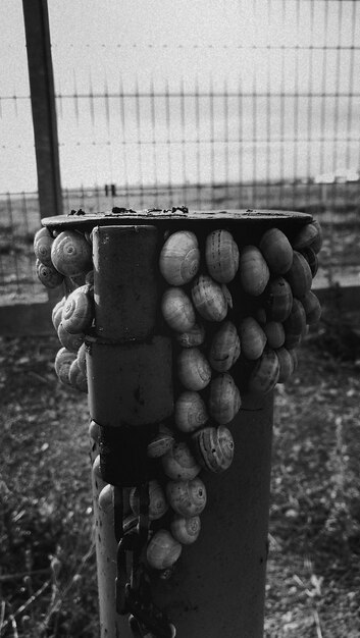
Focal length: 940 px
> What's the camera's distance to pixel (299, 233)?
about 36 cm
> Please compute the straight-line distance between pixel (255, 409) and the metal post seen at (148, 401).
about 6 cm
> Estimate the distance between the camera and the flat pipe top.
about 32 cm
> Calculate the distance from the chain seen at (135, 571) to the flat pipe top seen at (172, 217).
about 12 cm
> Camera-to-metal post seen at (148, 401) range?
about 32 cm
